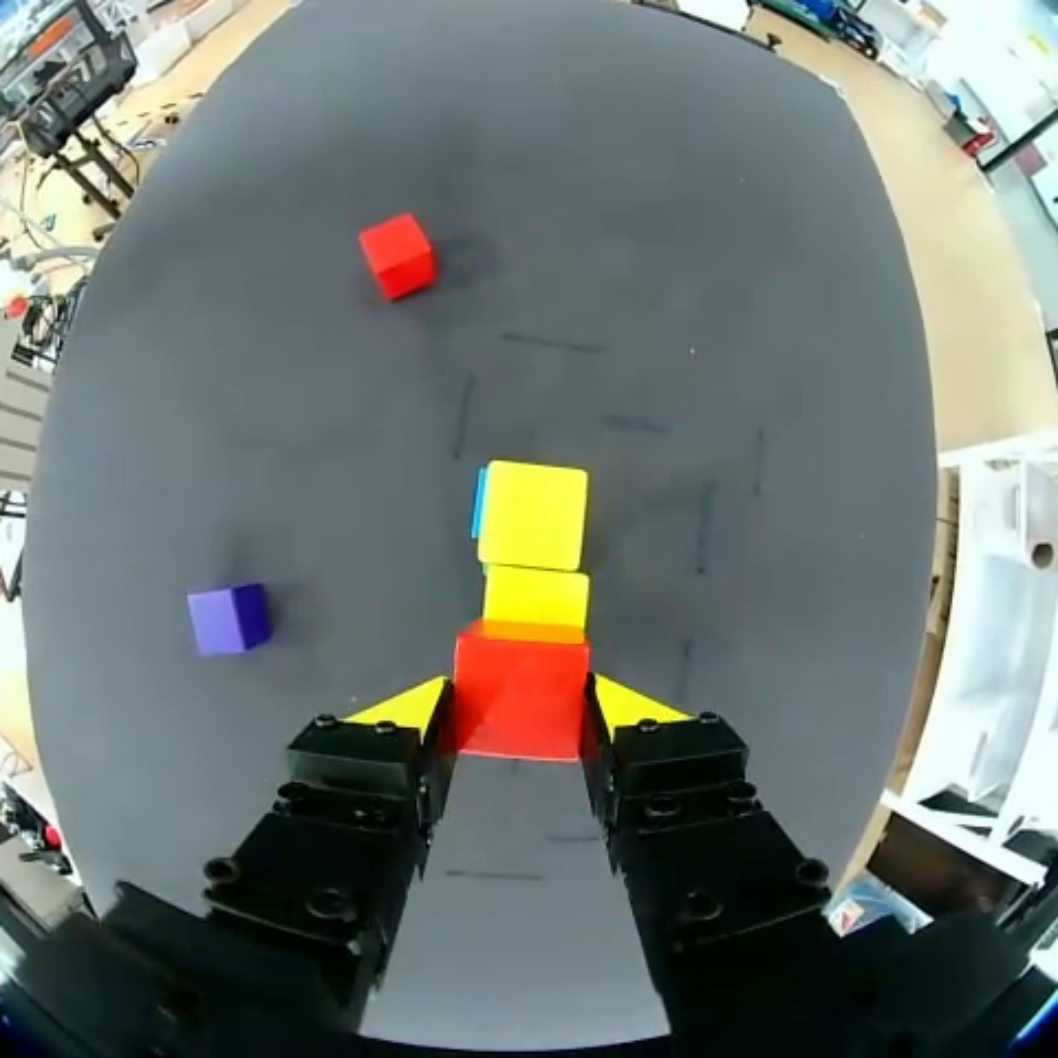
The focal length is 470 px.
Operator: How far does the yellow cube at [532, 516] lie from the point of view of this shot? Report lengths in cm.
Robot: About 13.5 cm
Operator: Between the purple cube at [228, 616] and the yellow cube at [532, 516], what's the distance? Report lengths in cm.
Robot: About 15.4 cm
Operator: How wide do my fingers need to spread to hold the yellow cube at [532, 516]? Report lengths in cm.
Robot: About 2.9 cm
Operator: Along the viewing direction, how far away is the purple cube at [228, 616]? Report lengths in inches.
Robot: About 7.0 in
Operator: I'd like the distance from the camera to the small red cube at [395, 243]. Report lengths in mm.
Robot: About 196 mm
